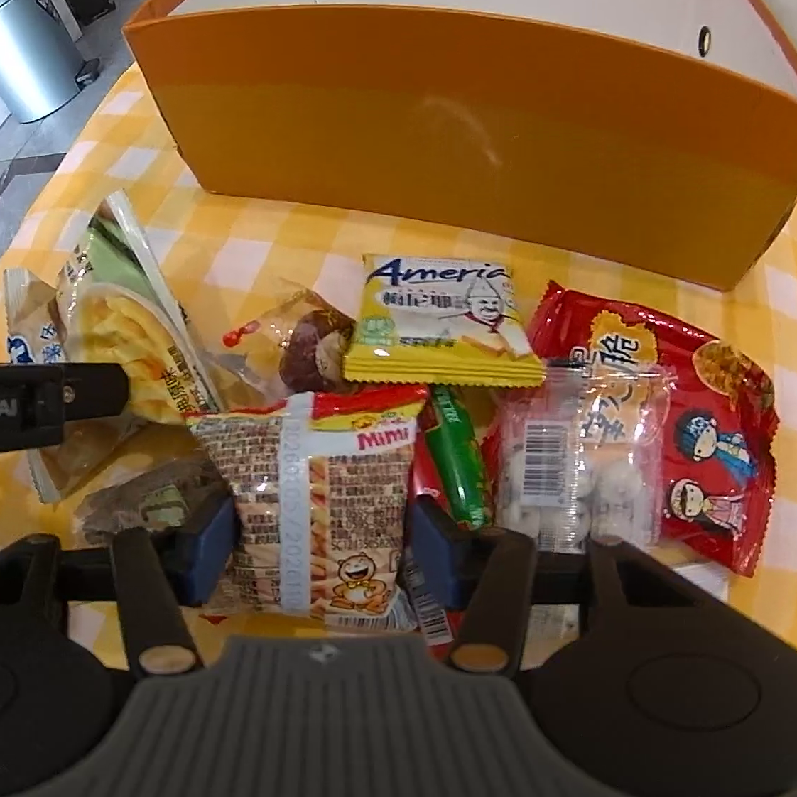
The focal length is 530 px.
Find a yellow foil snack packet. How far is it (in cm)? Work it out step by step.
Location: (437, 320)
Edge pixels: (359, 317), (521, 323)
Apparent span = sqrt((521 - 359)**2 + (323 - 317)**2) = 162 px
True span ~ 5.8 cm
Depth = focal length * true span / apparent span = 530 * 5.8 / 162 = 19.0 cm
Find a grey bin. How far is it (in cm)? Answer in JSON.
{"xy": [7, 24], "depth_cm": 86.6}
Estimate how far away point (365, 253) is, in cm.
24.6
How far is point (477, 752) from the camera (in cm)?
4.1
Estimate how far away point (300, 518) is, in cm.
15.0
